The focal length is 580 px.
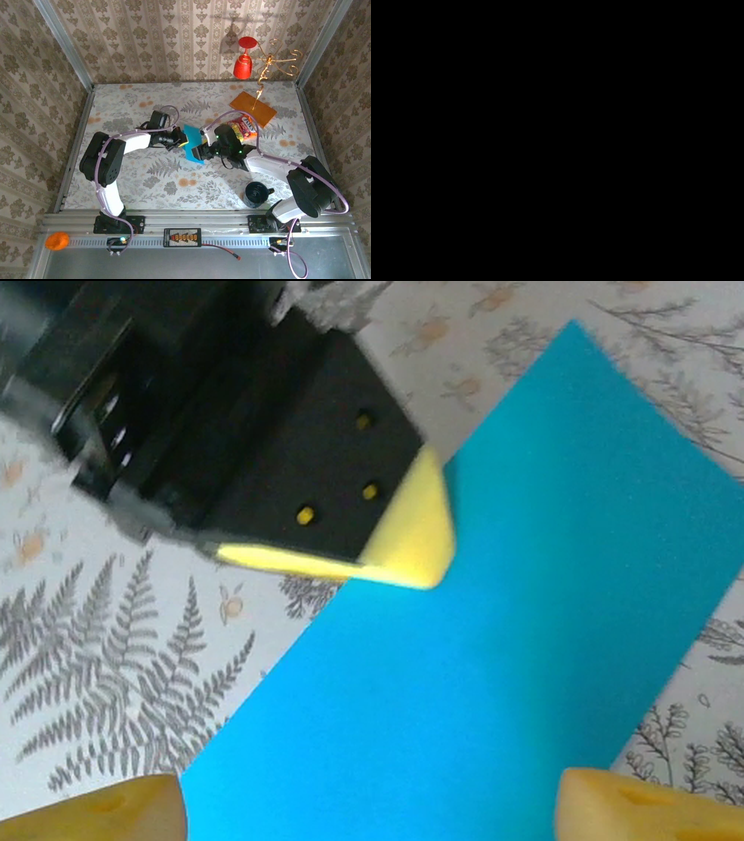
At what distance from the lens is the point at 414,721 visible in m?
0.160

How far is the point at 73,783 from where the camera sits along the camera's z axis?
22.1 cm

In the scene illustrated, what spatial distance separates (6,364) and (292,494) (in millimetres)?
64

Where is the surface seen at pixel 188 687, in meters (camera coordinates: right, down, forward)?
(-0.073, 0.050, 0.228)

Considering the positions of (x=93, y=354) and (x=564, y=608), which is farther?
(x=564, y=608)

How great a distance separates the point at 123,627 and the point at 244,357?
158 mm

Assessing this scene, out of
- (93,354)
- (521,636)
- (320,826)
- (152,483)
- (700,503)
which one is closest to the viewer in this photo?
(93,354)

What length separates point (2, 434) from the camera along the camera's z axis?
1.107 feet

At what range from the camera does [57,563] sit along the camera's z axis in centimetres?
27.7

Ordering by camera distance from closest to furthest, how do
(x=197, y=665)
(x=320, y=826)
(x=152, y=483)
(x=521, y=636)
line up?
(x=152, y=483) → (x=320, y=826) → (x=521, y=636) → (x=197, y=665)

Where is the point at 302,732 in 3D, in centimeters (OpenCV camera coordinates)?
(-1.9, 4.6, 15.4)

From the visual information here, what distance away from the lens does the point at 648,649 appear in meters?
0.182

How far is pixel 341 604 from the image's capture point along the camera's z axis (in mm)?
164

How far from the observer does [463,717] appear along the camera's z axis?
0.163 metres

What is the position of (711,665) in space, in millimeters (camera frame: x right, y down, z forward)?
(109, 33, 183)

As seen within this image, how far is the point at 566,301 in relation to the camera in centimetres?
27.1

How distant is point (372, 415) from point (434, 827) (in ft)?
0.361

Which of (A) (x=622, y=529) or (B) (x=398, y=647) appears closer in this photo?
(B) (x=398, y=647)

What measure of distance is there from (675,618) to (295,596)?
138 mm

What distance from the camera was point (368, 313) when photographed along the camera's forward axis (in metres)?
0.302

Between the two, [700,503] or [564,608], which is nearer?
[564,608]

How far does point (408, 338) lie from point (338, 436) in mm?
171

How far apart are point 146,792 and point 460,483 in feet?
0.418
